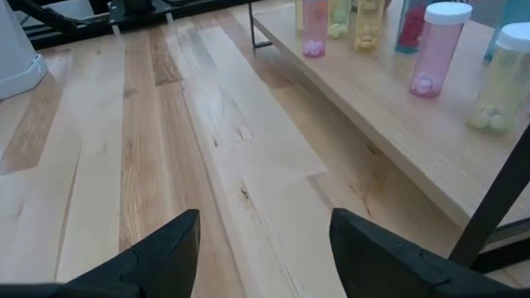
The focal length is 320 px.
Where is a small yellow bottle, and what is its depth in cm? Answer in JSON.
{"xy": [373, 17], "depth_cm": 29.4}
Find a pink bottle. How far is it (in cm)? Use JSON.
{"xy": [309, 9], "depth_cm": 29.3}
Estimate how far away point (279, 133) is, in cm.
31.0
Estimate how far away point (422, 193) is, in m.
0.232
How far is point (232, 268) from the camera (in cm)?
20.7
